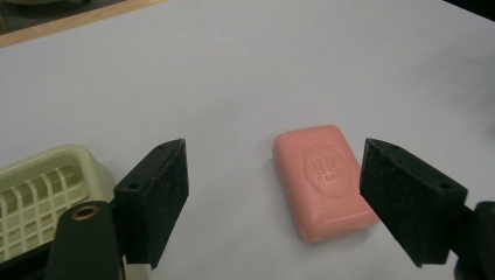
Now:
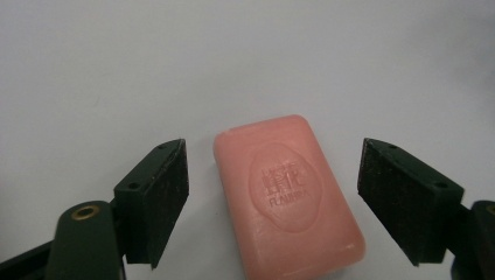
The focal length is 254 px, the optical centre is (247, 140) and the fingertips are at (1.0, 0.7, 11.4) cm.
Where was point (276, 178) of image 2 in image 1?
[321, 164]
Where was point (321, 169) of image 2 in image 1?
[351, 161]
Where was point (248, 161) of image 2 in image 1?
[301, 153]
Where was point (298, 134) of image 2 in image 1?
[334, 137]
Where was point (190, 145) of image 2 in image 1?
[251, 144]
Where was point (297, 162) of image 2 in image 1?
[334, 155]
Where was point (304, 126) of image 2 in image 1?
[338, 132]
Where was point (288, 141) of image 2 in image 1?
[328, 141]
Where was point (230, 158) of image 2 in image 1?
[288, 150]
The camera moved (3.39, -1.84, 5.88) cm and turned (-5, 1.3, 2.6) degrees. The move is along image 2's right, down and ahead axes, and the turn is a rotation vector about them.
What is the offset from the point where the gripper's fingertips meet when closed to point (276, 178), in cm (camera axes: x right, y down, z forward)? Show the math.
Match in image 1: (321, 164)
Lens distortion: small
Without the rotation = (321, 164) rotated by (5, -1.3, -2.6) degrees = (315, 138)
Parallax in y = 138 - 178 = -40 px
Pixels from centre = 138 - 140 = -2 px
Depth = (focal length * move down - pixels from centre * move ahead) / parallax = (254 * (-1.84) - (-2) * 5.88) / (-40) = (-467.36 - (-11.76)) / (-40) = -455.6 / (-40) = 11.4 cm
Right of the camera = (x - centre x) * depth / focal length = (276 - 247) * 11.4 / 254 = 1.3 cm
Down from the camera = (y - centre y) * depth / focal length = (178 - 140) * 11.4 / 254 = 1.7 cm
From the fingertips = (right, down, depth) - fingertips = (1.3, 1.7, 11.4) - (1.0, 0.7, 11.4) = (0.3, 1.0, 0.0) cm
Would the fingertips close on that exact spot? yes
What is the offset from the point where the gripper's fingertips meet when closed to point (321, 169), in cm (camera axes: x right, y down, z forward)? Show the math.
Match in image 1: (351, 161)
Lens distortion: small
Without the rotation = (351, 161) rotated by (5, -1.3, -2.6) degrees = (344, 134)
Parallax in y = 134 - 169 = -35 px
Pixels from centre = 134 - 140 = -6 px
Depth = (focal length * move down - pixels from centre * move ahead) / parallax = (254 * (-1.84) - (-6) * 5.88) / (-35) = (-467.36 - (-35.28)) / (-35) = -432.08 / (-35) = 12.3 cm
Right of the camera = (x - centre x) * depth / focal length = (321 - 247) * 12.3 / 254 = 3.6 cm
Down from the camera = (y - centre y) * depth / focal length = (169 - 140) * 12.3 / 254 = 1.4 cm
From the fingertips = (right, down, depth) - fingertips = (3.6, 1.4, 12.3) - (1.0, 0.7, 11.4) = (2.6, 0.7, 0.9) cm
Would the fingertips close on that exact spot? maybe
